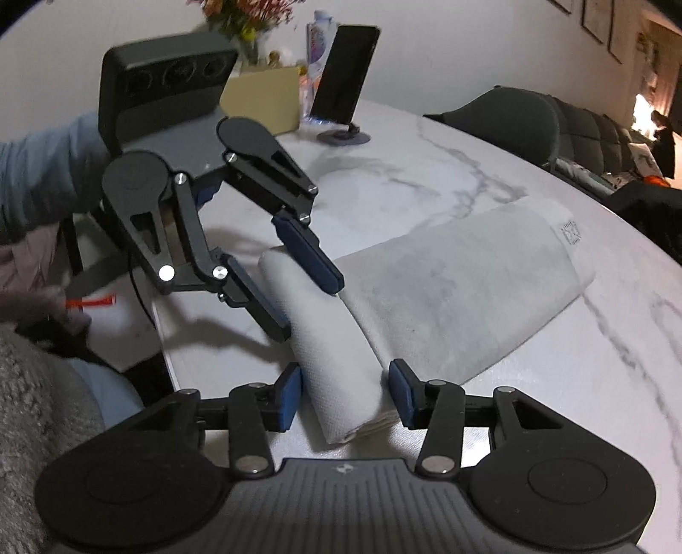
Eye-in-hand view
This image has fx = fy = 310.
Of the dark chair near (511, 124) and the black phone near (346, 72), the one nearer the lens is the black phone.
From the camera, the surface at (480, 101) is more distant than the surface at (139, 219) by 85 cm.
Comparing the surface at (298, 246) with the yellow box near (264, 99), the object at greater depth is the yellow box near (264, 99).
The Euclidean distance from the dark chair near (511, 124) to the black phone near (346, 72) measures 86 cm.
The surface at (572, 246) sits 19 cm from the camera.
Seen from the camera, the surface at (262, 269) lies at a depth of 19 cm.
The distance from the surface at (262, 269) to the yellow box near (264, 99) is 37 cm.
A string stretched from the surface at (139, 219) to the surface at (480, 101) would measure 128 cm.
